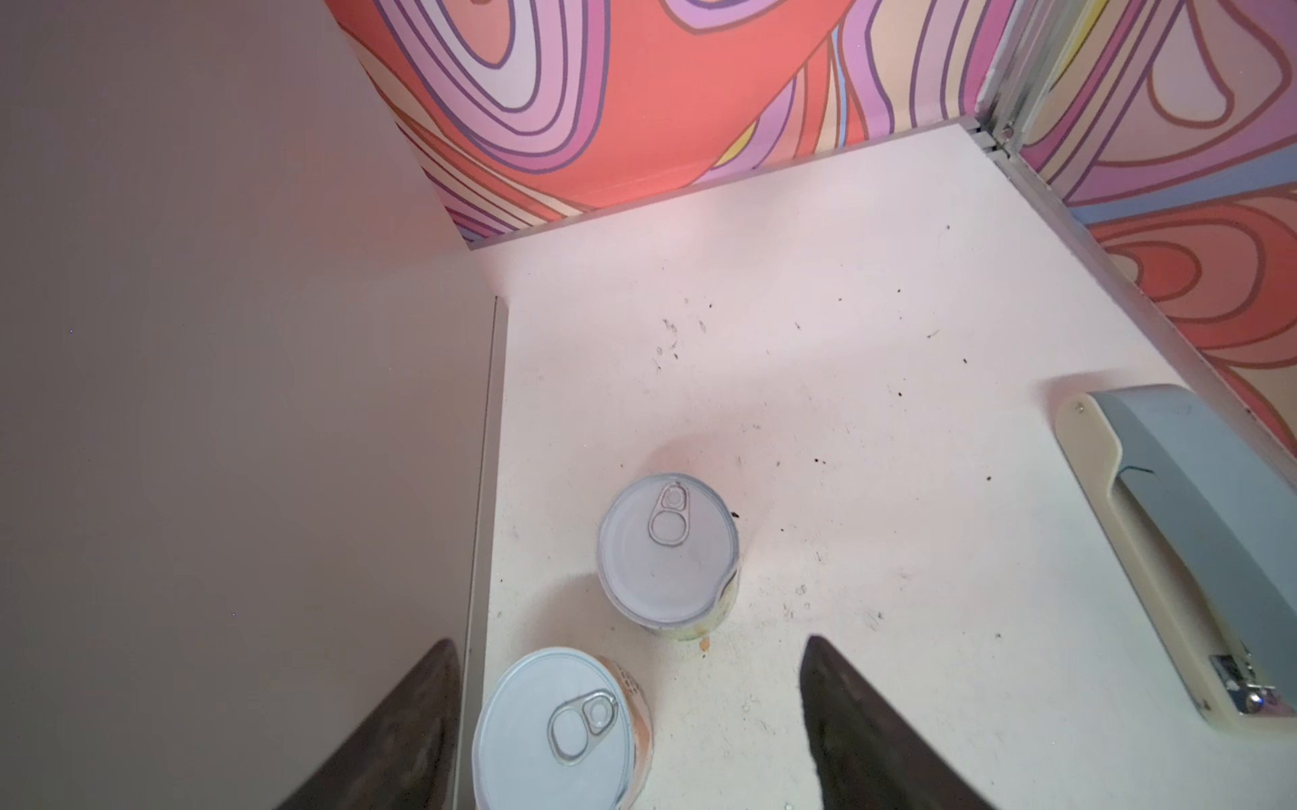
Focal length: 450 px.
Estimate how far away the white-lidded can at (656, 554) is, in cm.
23.3
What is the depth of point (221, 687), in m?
0.140
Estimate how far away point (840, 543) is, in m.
0.275
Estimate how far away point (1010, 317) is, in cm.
32.3
